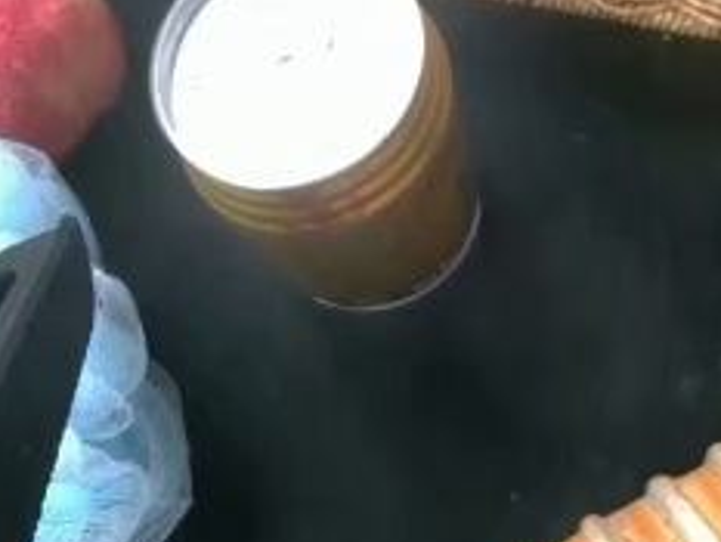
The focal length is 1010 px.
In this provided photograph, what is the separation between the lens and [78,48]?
28.4 centimetres

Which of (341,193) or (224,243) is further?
(224,243)

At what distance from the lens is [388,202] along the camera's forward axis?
0.23m

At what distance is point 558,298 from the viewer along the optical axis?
275mm

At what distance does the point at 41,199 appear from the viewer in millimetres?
239

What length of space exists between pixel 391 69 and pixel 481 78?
0.306 feet

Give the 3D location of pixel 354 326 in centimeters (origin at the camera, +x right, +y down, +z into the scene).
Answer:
(-0.2, 1.6, 28.5)

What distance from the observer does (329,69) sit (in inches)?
8.49

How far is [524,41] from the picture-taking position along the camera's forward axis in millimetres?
300

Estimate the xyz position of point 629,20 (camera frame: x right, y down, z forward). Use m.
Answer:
(0.079, -0.073, 0.294)

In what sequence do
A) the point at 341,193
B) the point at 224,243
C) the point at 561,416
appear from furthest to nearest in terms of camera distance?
the point at 224,243, the point at 561,416, the point at 341,193

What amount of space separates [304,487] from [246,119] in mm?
110

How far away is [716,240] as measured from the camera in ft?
0.89

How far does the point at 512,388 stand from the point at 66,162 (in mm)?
157

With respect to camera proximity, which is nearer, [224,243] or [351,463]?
[351,463]

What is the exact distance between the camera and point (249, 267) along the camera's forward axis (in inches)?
11.70

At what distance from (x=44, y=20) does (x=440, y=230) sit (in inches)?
4.77

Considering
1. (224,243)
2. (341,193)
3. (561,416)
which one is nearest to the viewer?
(341,193)

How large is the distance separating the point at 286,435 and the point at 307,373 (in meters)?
0.02

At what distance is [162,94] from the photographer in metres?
0.22

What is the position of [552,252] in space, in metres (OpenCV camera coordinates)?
(0.054, -0.005, 0.280)

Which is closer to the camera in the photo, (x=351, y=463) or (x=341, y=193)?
(x=341, y=193)

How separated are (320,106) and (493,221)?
88 millimetres
